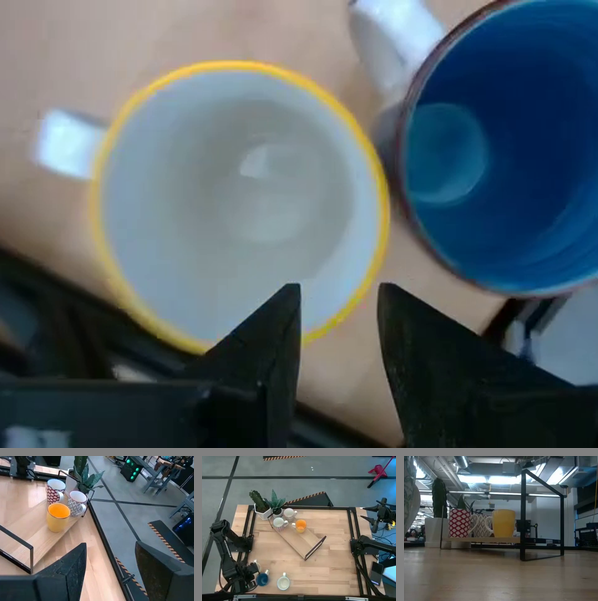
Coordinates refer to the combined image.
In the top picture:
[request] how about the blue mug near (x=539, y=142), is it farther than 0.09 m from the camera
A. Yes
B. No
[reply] A
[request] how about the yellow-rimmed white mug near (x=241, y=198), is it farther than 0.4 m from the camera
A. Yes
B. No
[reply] B
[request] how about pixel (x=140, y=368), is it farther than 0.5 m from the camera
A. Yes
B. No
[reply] B
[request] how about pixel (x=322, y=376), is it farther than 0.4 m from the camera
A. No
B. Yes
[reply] A
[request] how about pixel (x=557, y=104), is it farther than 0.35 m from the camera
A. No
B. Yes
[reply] A
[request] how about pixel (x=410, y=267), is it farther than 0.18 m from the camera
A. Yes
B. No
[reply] A
